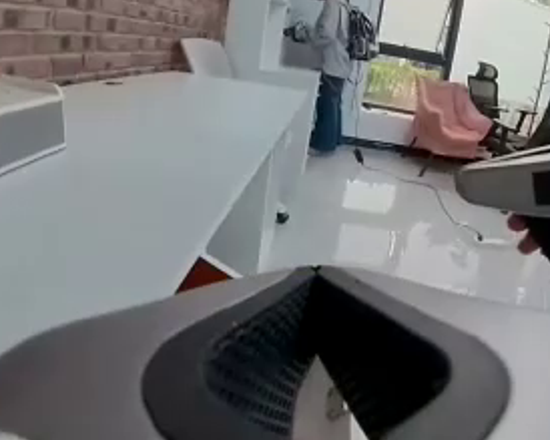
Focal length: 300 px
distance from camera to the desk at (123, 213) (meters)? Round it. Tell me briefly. Somewhere near 0.3 metres.
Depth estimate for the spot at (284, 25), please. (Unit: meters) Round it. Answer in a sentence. The spot at (284, 25) sits about 2.1 metres away.
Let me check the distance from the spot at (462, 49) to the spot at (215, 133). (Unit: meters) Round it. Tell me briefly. Straight line: 3.4 metres.
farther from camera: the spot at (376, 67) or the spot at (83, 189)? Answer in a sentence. The spot at (376, 67) is deeper.
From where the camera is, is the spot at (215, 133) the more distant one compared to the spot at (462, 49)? Nope
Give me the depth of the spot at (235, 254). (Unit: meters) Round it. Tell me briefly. Around 1.1 metres.
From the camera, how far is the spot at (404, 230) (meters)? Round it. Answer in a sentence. It's 1.8 metres away.
